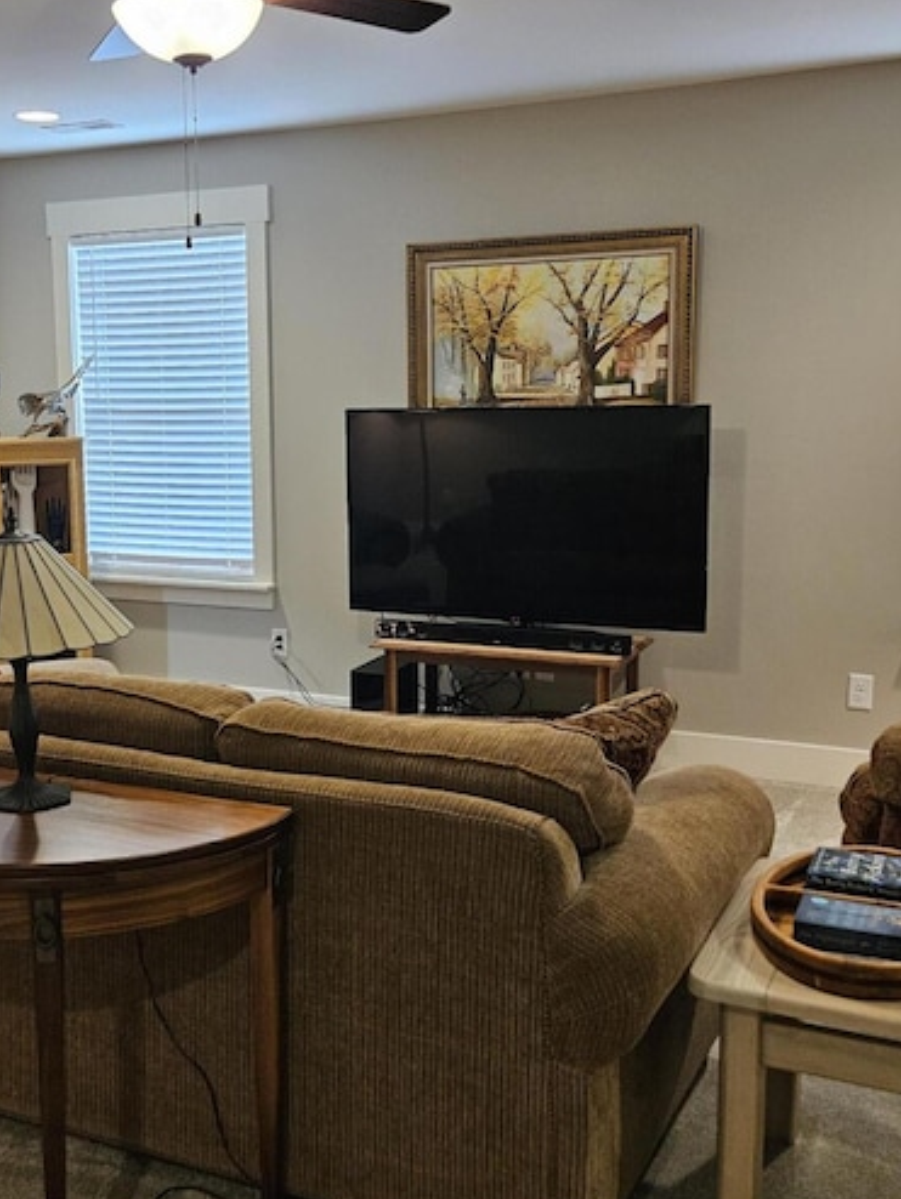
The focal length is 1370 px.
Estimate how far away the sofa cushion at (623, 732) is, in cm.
245.3
